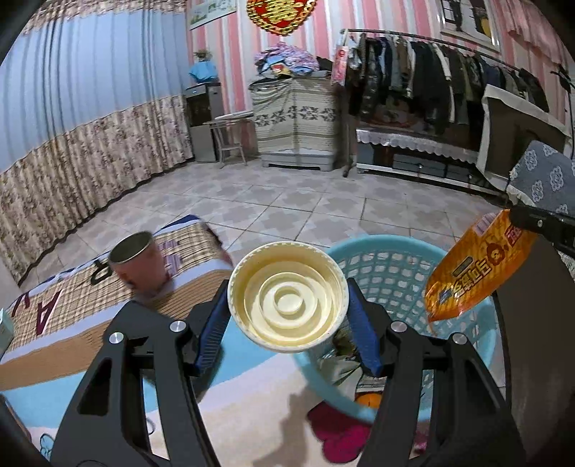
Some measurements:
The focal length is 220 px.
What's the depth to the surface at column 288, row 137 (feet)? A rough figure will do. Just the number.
6
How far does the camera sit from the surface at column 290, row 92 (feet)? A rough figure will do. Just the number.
5
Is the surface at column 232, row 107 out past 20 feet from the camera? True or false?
False
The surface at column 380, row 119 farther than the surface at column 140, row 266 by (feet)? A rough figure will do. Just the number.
5
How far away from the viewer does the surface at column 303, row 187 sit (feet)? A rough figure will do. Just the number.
6
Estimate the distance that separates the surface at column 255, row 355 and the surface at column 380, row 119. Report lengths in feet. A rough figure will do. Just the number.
7
